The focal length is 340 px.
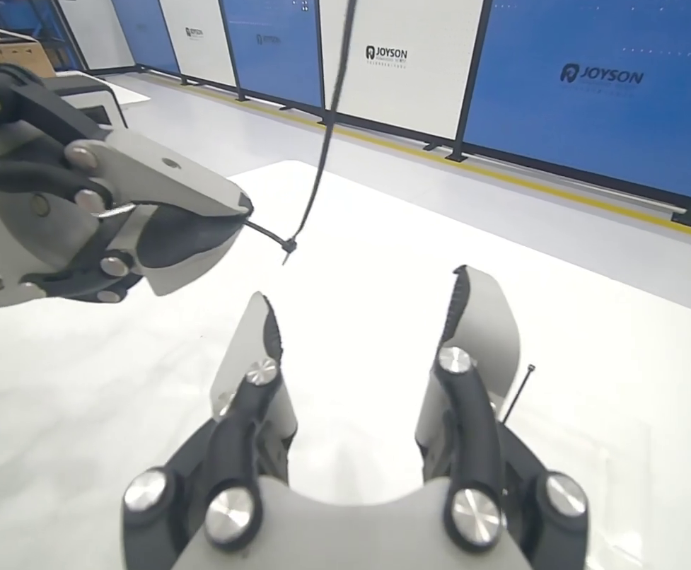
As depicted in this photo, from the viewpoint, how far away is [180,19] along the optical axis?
3.53 meters

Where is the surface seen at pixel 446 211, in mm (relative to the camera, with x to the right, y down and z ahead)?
(600, -423, 1808)

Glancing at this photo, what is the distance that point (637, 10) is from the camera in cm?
146.4

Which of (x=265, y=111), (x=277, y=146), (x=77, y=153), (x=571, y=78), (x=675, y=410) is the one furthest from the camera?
(x=265, y=111)

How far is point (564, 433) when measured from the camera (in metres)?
0.24

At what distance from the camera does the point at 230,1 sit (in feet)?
9.98

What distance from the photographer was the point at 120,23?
415.9 centimetres

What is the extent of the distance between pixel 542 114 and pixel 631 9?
1.757ft

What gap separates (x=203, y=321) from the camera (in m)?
0.34

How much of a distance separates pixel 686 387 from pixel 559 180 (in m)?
2.19

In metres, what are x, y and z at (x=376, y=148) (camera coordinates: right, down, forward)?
(0.269, -1.048, 2.472)

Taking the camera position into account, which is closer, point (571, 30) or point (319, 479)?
point (319, 479)

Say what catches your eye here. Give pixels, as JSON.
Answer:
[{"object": "black zip tie", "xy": [324, 146]}]

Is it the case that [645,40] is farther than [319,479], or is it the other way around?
[645,40]

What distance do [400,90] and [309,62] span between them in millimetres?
930

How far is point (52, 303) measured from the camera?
0.36 metres

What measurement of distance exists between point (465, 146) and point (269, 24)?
81.15 inches

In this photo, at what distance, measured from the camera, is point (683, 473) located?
212 mm
